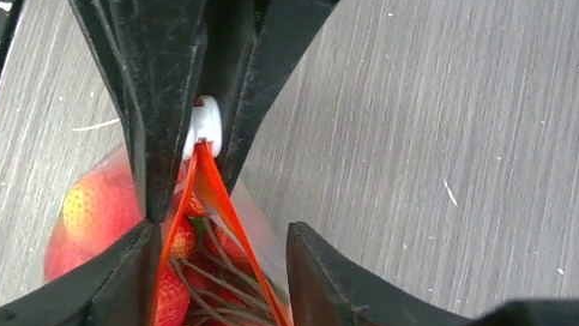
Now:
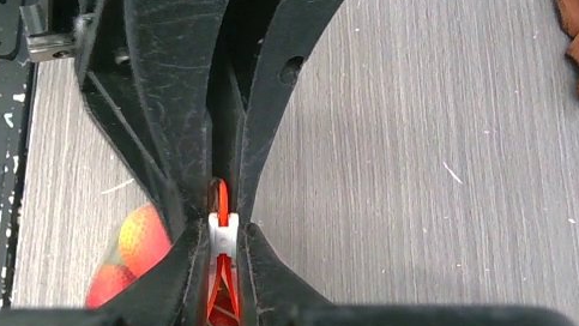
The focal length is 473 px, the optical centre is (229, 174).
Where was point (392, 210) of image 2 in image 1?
[376, 217]
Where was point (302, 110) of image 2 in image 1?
[308, 90]
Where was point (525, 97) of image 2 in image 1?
[551, 130]
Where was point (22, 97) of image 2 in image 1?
[8, 6]
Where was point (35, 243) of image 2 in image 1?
out of view
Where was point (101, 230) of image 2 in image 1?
[64, 169]
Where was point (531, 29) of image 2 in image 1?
out of view
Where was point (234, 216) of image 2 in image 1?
moved
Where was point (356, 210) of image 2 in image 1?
[338, 209]
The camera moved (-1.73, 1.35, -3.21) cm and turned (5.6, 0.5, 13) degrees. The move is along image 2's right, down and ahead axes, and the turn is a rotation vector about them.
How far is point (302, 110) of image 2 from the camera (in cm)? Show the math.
In image 1: (308, 90)
Lens distortion: small
Without the rotation = (308, 90) rotated by (-5.6, -0.5, -13) degrees = (287, 122)
Shift in x = 287 - 302 = -15 px
Pixels from centre = 287 - 229 = 58 px
Depth = (focal length * move right - pixels from centre * move ahead) / shift = (473 * (-1.73) - 58 * (-3.21)) / (-15) = (-818.29 - (-186.18)) / (-15) = -632.11 / (-15) = 42.1 cm
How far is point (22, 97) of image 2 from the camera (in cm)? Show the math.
In image 1: (8, 6)
Lens distortion: small
Without the rotation = (8, 6) rotated by (-5.6, -0.5, -13) degrees = (-18, 108)
Shift in x = -18 - 22 = -40 px
Pixels from centre = -18 - 229 = -247 px
Depth = (focal length * move right - pixels from centre * move ahead) / shift = (473 * (-1.73) - (-247) * (-3.21)) / (-40) = (-818.29 - 792.87) / (-40) = -1611.16 / (-40) = 40.3 cm
